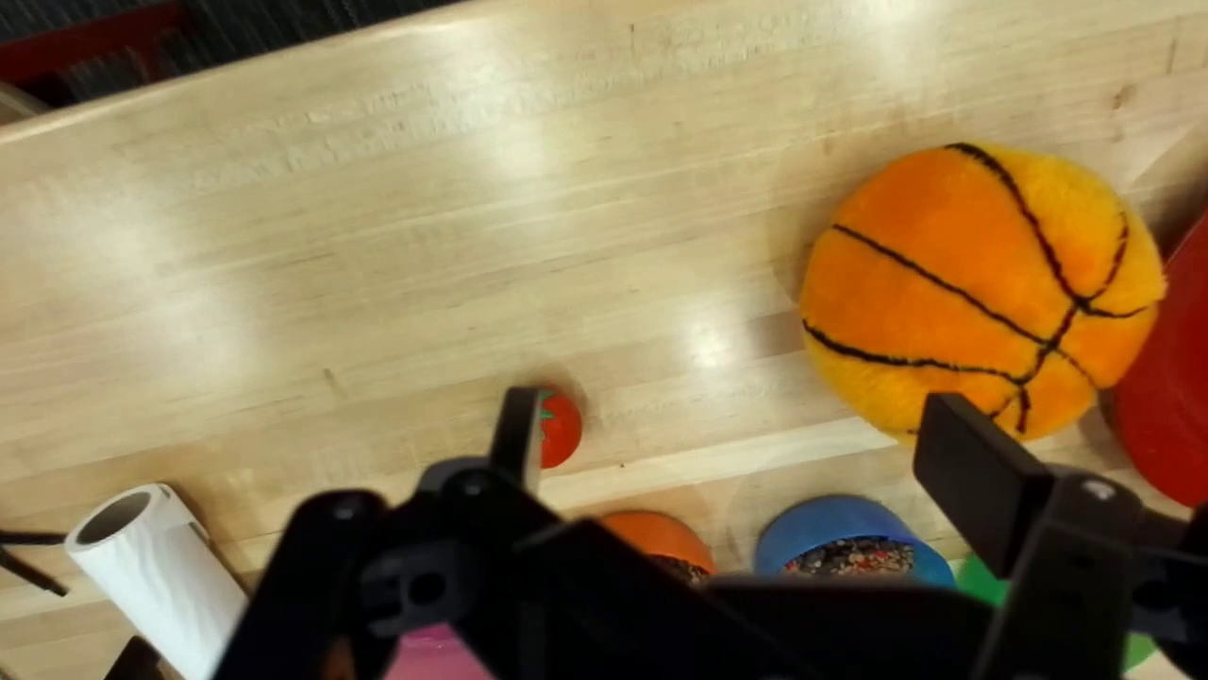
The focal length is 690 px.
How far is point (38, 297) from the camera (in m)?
0.36
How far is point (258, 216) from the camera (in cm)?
34.7
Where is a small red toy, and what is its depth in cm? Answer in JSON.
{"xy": [562, 430], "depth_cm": 36.7}
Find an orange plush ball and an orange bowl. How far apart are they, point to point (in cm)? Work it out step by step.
Orange plush ball: pixel (981, 292), depth ≈ 25.7 cm
Orange bowl: pixel (657, 534), depth ≈ 42.0 cm
Gap in the image plane ≈ 17.3 cm
Depth gap = 42.0 − 25.7 = 16.3 cm
Straight-line distance = √(gap in the image plane² + depth gap²) = √(17.3² + 16.3²) = 23.8 cm
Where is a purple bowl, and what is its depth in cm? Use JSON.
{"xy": [437, 654], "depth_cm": 47.8}
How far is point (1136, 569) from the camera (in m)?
0.09
